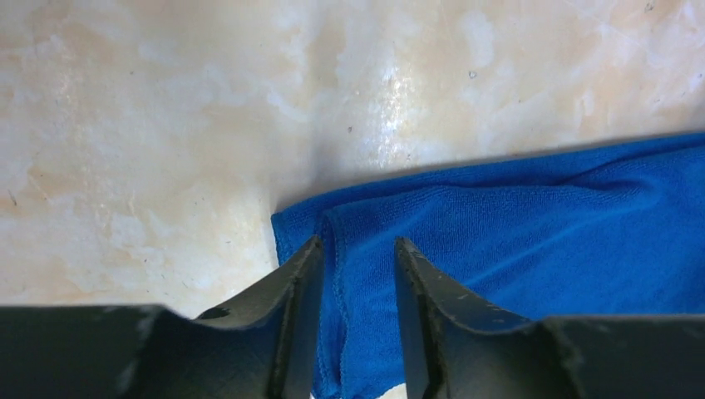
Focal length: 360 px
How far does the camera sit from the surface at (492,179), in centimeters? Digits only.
19.3
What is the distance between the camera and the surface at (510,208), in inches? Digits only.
7.5
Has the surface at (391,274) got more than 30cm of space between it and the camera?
nope
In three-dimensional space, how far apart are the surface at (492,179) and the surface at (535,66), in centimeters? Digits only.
6.0
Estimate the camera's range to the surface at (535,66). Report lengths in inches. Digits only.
6.9
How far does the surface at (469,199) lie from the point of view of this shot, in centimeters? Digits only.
18.5
